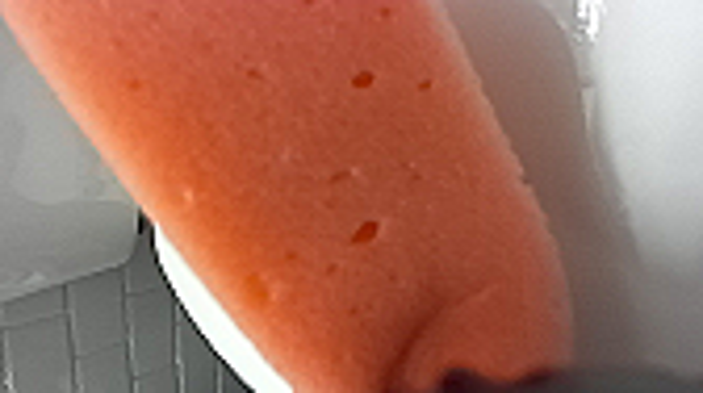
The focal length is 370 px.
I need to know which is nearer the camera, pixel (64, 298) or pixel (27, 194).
pixel (27, 194)

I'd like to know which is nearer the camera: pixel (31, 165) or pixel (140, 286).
pixel (31, 165)

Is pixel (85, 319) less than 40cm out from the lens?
No

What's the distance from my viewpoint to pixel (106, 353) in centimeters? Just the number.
62.1

